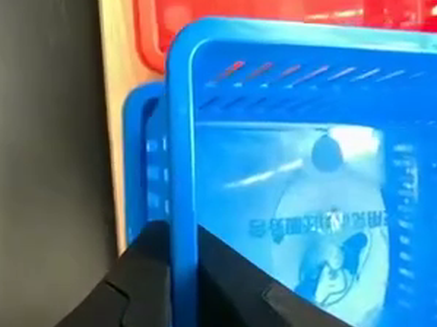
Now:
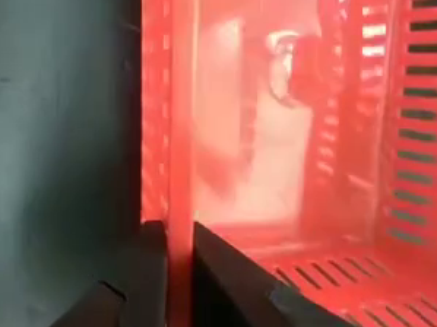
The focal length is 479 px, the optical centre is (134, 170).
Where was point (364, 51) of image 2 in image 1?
out of view
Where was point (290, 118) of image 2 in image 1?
out of view
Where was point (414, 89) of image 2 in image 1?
out of view
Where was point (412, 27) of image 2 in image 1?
out of view
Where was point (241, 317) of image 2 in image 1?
on the gripper
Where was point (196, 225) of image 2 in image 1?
on the gripper
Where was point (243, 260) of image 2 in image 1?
on the gripper
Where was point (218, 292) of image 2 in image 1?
on the gripper
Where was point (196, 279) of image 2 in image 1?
on the gripper
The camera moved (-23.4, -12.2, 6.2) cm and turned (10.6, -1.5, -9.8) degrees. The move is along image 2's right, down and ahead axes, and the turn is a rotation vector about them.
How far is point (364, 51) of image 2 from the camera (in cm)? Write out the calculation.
In image 1: out of view, so can't triangulate
Depth by eye ≈ 18.5 cm
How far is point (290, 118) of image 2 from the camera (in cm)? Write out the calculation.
In image 1: out of view, so can't triangulate
Depth by eye ≈ 18.1 cm
